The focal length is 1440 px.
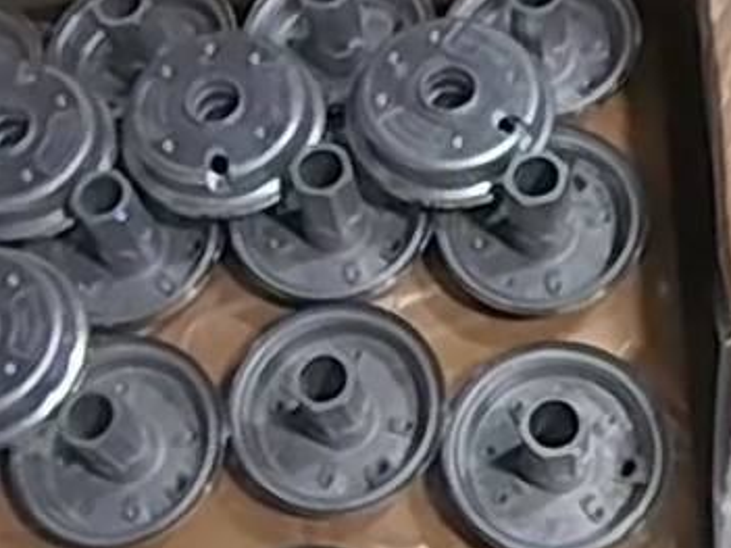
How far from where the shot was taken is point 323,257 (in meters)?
0.678

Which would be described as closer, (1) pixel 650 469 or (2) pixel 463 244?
(1) pixel 650 469

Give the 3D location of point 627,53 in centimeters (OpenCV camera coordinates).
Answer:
(12.7, -10.6, 69.0)

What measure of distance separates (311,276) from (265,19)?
138 mm

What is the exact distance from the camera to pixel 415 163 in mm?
633

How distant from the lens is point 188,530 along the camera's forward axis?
624 millimetres

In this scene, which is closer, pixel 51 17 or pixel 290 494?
pixel 290 494

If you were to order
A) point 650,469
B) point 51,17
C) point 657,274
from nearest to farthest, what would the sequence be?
point 650,469 → point 657,274 → point 51,17

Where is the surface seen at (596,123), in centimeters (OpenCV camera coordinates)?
(11.1, -7.2, 68.8)

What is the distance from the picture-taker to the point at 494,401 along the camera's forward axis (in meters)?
0.618

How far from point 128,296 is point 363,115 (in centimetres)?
14.2

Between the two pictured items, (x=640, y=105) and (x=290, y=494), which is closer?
(x=290, y=494)

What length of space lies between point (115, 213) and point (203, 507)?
5.24 inches

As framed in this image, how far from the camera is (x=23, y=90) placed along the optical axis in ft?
2.228

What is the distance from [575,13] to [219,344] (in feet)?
0.769

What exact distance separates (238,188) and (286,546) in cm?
16.0

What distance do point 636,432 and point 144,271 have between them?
0.786ft

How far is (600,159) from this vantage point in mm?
667

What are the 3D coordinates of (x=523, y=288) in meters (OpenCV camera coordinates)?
(0.072, 0.007, 0.650)

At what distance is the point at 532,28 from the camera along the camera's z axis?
0.669 meters

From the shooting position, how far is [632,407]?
0.608 meters

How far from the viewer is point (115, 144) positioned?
66.9 cm

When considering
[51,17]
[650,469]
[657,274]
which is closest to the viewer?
[650,469]
